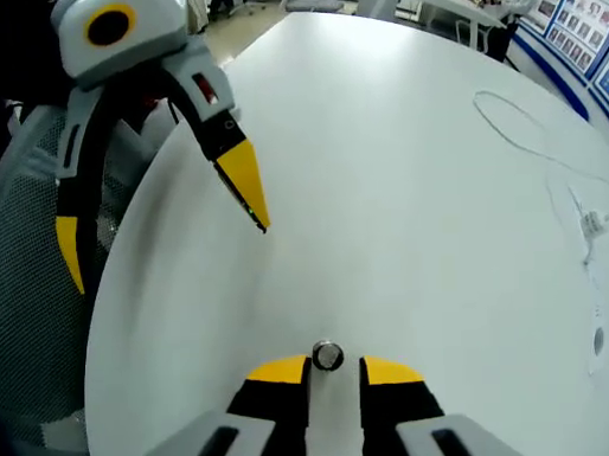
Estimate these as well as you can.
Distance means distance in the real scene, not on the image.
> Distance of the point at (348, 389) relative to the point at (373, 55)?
45.9 cm.
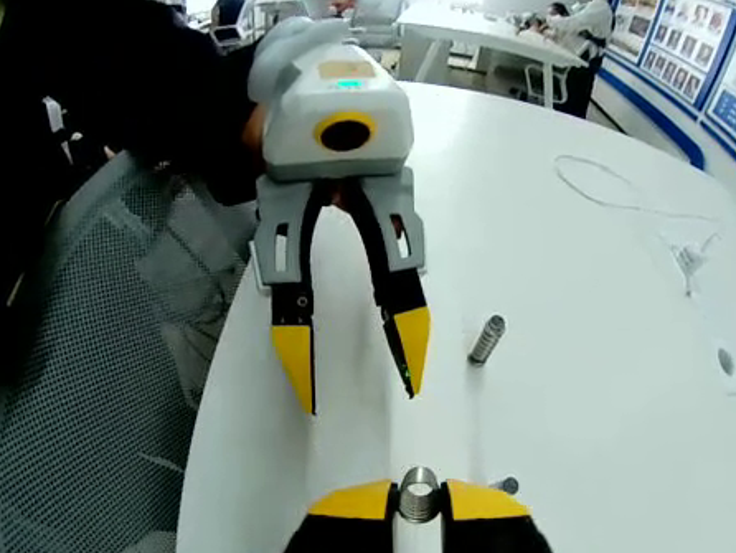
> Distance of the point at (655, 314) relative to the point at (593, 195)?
23.2 cm.
